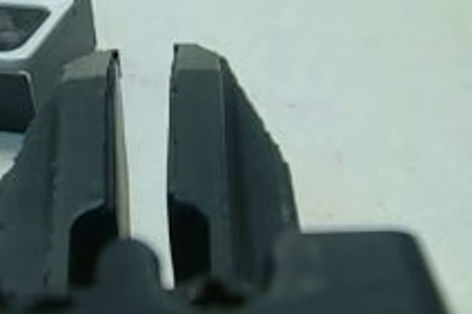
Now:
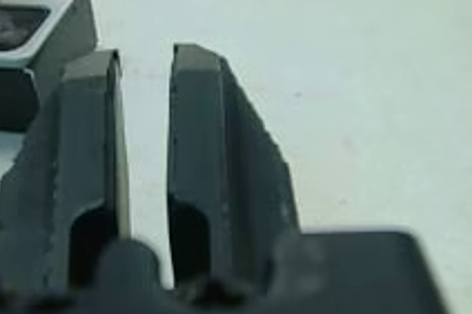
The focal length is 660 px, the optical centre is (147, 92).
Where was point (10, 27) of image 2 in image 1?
[9, 27]
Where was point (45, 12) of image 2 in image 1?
[45, 13]
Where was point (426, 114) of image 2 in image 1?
[420, 130]
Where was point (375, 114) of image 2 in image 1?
[369, 128]
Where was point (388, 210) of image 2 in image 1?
[382, 218]
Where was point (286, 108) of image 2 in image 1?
[280, 118]
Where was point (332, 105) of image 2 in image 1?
[327, 118]
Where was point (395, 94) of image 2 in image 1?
[390, 109]
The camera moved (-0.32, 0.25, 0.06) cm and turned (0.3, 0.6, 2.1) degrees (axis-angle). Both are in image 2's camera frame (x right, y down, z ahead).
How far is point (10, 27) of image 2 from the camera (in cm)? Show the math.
Same point in image 1: (9, 27)
Lens distortion: small
Corrected for the turn = (9, 27) rotated by (-0.3, -0.6, -2.1) degrees = (0, 36)
Shift in x = 0 − 10 = -10 px
Pixels from centre = 0 − 147 = -147 px
Depth = (focal length × move right − pixels from centre × move ahead) / shift = (660 × (-0.32) − (-147) × 0.06) / (-10) = (-211.2 − (-8.82)) / (-10) = -202.38 / (-10) = 20.2 cm
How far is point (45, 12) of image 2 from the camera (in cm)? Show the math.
Same point in image 1: (45, 13)
Lens distortion: small
Corrected for the turn = (45, 13) rotated by (-0.3, -0.6, -2.1) degrees = (35, 20)
Shift in x = 35 − 45 = -10 px
Pixels from centre = 35 − 147 = -112 px
Depth = (focal length × move right − pixels from centre × move ahead) / shift = (660 × (-0.32) − (-112) × 0.06) / (-10) = (-211.2 − (-6.72)) / (-10) = -204.48 / (-10) = 20.4 cm
